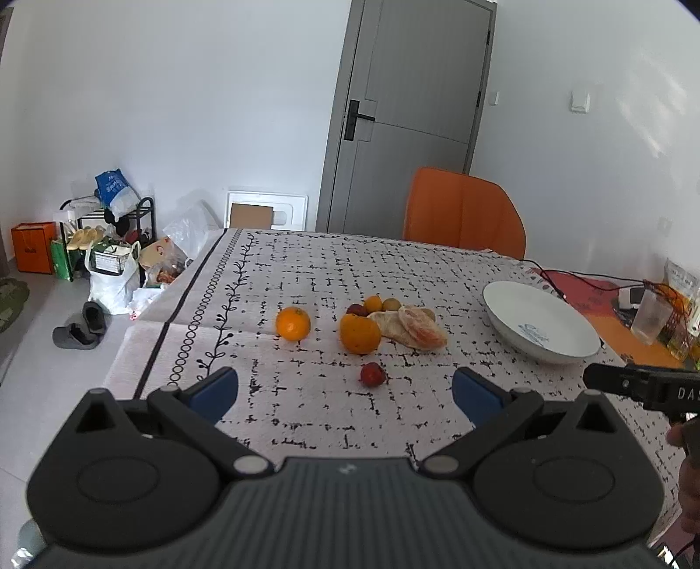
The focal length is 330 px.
If the rack at [147, 206] must end up exactly halfway across the photo, which way does it travel, right or left?
right
Suppose I mirror this picture across its horizontal axis. Would the white plate at [530, 318] then appear on the right or left?
right
